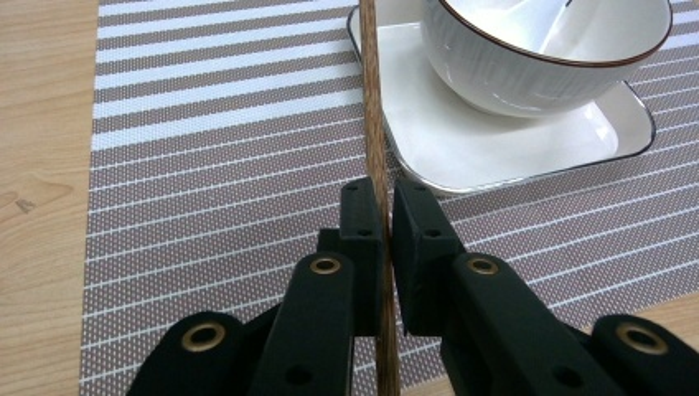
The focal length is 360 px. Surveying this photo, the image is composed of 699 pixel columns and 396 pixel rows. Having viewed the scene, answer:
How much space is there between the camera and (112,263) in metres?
0.164

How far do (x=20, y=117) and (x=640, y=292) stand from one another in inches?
13.29

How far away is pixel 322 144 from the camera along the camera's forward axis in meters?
0.200

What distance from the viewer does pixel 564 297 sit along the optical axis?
16.8 centimetres

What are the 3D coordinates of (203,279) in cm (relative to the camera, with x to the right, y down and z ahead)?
(-6.7, 3.7, 16.3)

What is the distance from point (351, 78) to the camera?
225mm

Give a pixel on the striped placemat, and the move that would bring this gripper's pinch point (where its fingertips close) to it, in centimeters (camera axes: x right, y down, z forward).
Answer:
(206,165), offset (-8.6, -2.5, 7.7)

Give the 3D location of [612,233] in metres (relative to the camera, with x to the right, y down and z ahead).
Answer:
(0.136, 0.018, 0.184)

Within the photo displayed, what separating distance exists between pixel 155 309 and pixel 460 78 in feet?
0.584

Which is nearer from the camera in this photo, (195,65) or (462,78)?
(462,78)

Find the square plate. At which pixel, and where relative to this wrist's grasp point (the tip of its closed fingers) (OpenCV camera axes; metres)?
(495,149), offset (0.073, -0.035, 0.089)

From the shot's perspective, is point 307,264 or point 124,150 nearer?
point 307,264

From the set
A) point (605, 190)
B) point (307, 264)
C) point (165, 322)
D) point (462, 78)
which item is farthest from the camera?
point (605, 190)

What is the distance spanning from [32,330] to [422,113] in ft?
0.708

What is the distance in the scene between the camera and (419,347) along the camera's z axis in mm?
153

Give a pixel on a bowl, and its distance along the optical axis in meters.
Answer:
[536,66], 0.148 meters

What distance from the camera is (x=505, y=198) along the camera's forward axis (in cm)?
19.0

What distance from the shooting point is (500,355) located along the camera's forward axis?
54 millimetres

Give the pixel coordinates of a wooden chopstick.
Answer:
(373, 124)

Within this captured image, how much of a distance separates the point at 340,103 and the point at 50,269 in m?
0.167

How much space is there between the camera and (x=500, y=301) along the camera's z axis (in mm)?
63
